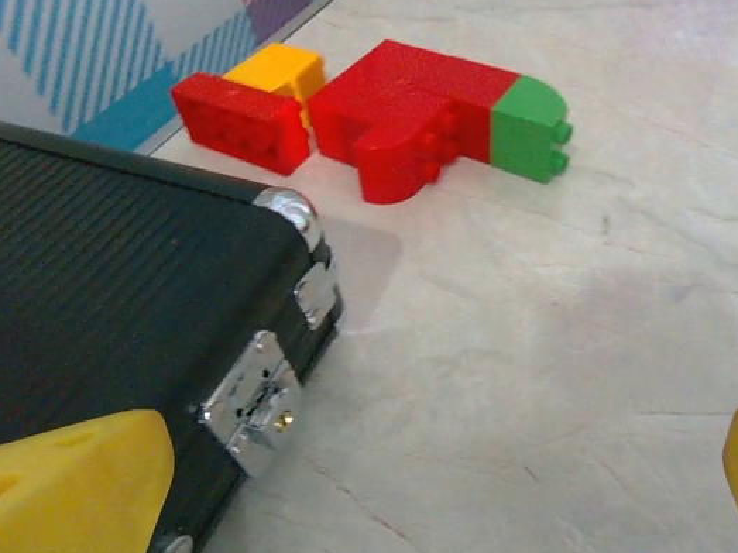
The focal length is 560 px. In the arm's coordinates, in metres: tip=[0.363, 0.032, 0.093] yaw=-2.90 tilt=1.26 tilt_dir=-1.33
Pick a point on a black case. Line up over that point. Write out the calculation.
Black case: pixel (126, 299)
Where the gripper would land: below the picture
Offset right in the picture ≈ -0.076 m
Offset up in the picture ≈ 0.040 m
Picture right, in the arm's axes = (cos(yaw), sin(yaw)) = (cos(-2.90), sin(-2.90)) = (-0.971, -0.239)
Picture up, in the arm's axes = (-sin(yaw), cos(yaw)) = (0.239, -0.971)
Move = offset right × picture right + offset up × picture up = -0.076 × (-0.971, -0.239) + 0.040 × (0.239, -0.971) = (0.083, -0.021) m
New position = tip + move = (0.363, 0.032) + (0.083, -0.021) = (0.446, 0.011) m
Length of the move = √(0.083² + (-0.021)²) = 0.086 m
Lined up already (within 0.02 m)? 0.086 ≥ 0.02, so no
